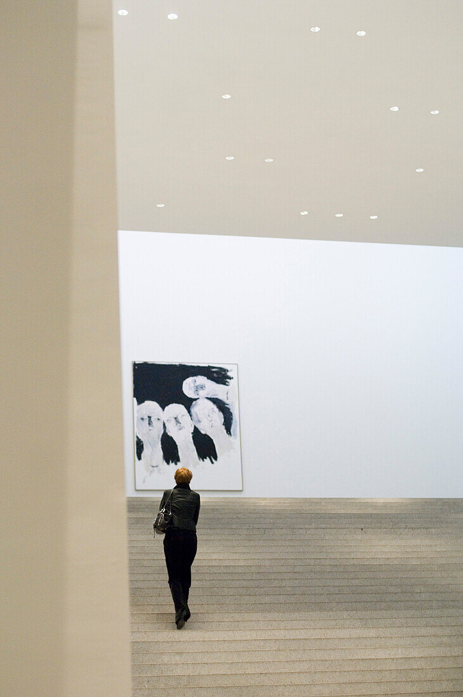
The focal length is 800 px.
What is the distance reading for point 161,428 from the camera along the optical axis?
15328 millimetres

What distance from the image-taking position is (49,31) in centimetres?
202

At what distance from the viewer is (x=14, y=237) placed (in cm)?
189

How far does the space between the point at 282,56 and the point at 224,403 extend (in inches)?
304

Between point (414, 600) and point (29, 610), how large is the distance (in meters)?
10.2

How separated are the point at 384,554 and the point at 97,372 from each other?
12.2 m

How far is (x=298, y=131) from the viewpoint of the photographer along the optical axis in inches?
456

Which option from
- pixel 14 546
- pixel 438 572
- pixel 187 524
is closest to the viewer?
pixel 14 546

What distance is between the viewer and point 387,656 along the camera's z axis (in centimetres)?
899

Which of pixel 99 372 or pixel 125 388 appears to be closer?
pixel 99 372

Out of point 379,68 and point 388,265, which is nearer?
point 379,68

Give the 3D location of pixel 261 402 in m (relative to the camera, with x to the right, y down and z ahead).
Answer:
(0.61, 1.08, 16.11)

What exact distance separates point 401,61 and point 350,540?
7.90m

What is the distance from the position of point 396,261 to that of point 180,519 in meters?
10.1

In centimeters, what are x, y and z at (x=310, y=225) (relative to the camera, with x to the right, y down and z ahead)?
(150, -233, 1532)

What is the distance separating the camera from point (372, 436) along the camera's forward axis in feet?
54.2

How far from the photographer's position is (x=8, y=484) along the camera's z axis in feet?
5.88

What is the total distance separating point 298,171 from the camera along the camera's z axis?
12.9 m

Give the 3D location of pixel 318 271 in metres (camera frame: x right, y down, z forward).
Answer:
(1.83, -1.62, 16.97)

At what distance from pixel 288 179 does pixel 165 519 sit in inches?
255

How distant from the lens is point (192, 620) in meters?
9.62

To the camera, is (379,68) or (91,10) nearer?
(91,10)

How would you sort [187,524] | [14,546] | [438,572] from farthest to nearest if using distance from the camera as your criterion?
[438,572]
[187,524]
[14,546]
